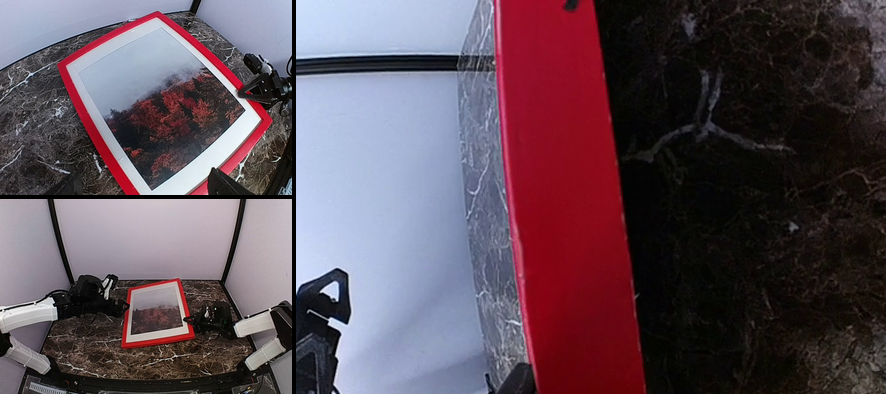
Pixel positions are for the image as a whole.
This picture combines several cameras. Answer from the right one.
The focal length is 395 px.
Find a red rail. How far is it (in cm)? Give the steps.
Location: (559, 190)
Endpoints: (506, 186), (617, 172)
Apparent size = sqrt((617 - 506)^2 + (186 - 172)^2) = 112 px
Physical size: about 2.3 cm
Depth = focal length * physical size / apparent size = 395 * 2.3 / 112 = 8.1 cm
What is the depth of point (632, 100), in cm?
21.6
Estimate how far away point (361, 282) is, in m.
0.712
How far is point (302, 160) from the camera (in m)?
0.698
